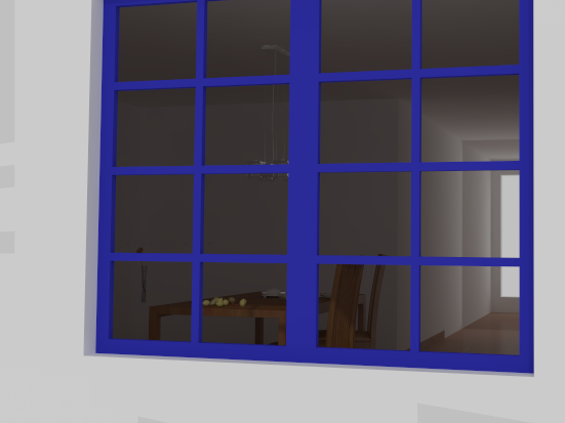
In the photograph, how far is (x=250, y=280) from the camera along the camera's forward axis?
895 centimetres

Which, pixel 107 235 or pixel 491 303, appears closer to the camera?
pixel 107 235

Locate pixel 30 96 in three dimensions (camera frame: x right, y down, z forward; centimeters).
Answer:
(-99, -46, 369)

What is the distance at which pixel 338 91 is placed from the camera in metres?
8.17

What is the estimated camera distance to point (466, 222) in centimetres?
1224

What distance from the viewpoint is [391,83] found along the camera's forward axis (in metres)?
7.68

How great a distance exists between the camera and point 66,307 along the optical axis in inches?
142

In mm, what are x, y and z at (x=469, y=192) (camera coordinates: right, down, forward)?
(2599, -271, 12503)

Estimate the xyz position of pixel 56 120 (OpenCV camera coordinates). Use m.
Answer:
(-0.88, -0.36, 3.65)

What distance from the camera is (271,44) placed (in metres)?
6.25

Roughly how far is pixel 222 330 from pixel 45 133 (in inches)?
220

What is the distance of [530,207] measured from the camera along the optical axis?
10.1 feet

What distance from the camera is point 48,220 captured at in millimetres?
3643

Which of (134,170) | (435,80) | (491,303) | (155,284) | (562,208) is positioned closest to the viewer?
(562,208)

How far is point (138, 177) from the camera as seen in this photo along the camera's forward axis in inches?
370

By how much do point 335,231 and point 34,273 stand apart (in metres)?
5.22

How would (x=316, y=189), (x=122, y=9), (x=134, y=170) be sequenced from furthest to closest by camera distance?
(x=122, y=9) → (x=134, y=170) → (x=316, y=189)

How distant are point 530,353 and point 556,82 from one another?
928 millimetres

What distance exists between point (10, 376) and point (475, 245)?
1012cm

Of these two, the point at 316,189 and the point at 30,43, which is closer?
the point at 316,189

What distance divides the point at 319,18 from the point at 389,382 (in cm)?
135

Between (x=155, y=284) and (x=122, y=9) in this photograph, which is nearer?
(x=122, y=9)

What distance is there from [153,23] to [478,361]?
3.43 m
